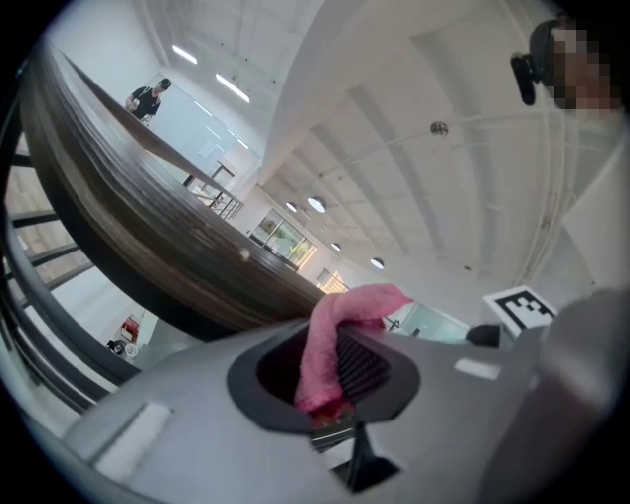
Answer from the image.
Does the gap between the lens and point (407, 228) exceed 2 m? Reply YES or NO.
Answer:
YES
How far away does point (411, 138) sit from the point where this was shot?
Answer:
approx. 1.92 m
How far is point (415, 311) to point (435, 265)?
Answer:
approx. 2.32 m
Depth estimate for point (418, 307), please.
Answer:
approx. 5.41 m
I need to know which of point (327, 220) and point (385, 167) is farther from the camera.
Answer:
point (327, 220)
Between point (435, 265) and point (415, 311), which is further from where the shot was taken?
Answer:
point (415, 311)
